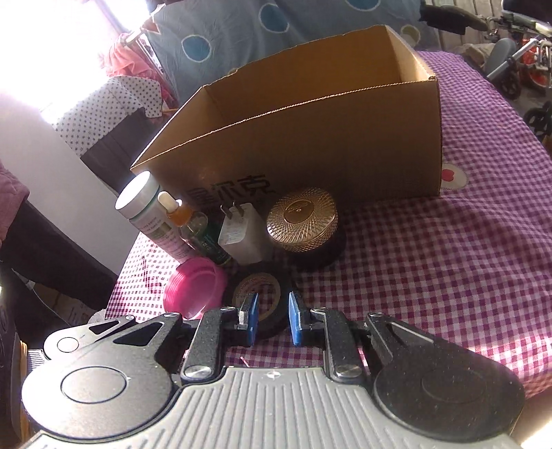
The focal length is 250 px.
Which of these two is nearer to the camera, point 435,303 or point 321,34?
point 435,303

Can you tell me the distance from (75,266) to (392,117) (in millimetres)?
1120

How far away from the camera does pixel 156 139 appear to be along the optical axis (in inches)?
10.74

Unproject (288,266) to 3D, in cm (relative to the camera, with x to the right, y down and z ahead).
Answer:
(1.2, 2.6, 21.3)

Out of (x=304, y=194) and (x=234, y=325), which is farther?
(x=304, y=194)

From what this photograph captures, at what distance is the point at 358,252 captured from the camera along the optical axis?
19.2 cm

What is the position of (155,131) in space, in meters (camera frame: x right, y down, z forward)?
(-0.613, -0.538, 1.155)

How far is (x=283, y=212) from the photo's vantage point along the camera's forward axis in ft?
0.636

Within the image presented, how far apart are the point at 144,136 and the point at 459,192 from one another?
129.6 cm

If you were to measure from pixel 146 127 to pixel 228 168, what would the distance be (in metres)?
1.164

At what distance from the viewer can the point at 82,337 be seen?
0.434ft

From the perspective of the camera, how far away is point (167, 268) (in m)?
0.288

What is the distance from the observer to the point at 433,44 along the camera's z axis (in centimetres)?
92.5

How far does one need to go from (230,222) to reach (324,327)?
0.469 ft

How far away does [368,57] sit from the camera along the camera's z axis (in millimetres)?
258

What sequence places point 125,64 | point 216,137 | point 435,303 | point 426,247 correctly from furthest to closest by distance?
point 125,64 → point 216,137 → point 426,247 → point 435,303

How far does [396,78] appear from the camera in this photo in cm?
27.0

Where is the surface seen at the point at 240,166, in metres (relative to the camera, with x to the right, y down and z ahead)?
(-0.028, -0.058, 0.213)

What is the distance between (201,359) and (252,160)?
0.558 feet

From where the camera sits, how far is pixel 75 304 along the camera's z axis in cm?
81.2

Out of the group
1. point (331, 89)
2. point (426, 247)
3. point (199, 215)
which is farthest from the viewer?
point (331, 89)

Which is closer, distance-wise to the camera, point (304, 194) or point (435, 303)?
point (435, 303)

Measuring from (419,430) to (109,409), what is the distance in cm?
6.6
